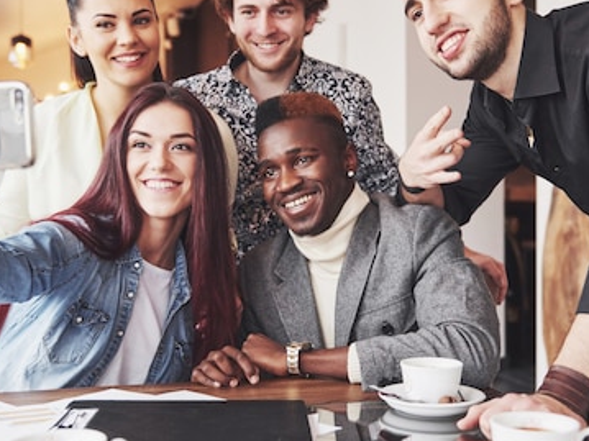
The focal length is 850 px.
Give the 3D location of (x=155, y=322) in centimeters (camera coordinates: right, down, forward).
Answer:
(-29, 21, 179)

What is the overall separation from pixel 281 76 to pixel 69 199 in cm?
67

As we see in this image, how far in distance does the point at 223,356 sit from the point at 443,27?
0.79m

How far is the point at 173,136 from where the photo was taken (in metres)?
1.79

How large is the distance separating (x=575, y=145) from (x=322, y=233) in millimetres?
565

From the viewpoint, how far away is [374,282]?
5.91 feet

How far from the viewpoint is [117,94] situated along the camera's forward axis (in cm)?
222

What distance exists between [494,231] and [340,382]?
3.52 metres

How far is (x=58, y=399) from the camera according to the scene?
1415 mm

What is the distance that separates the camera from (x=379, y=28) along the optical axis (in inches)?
212

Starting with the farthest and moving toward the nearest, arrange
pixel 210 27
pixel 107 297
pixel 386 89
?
pixel 210 27, pixel 386 89, pixel 107 297

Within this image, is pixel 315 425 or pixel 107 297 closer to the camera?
pixel 315 425

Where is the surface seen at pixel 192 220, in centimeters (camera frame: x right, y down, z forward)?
(-22, 0, 180)

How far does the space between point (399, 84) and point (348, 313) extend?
135 inches

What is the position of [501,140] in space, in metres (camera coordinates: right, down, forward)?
(0.50, -0.19, 2.03)

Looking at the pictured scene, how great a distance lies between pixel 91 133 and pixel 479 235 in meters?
3.14

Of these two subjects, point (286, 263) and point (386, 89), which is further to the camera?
point (386, 89)

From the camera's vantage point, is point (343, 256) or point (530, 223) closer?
point (343, 256)

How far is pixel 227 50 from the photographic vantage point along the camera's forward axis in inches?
335

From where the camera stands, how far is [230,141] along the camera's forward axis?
212 cm

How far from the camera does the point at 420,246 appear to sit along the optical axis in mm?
1811

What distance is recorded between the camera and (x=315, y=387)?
4.95 ft

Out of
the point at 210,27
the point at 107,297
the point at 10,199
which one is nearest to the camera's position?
the point at 107,297
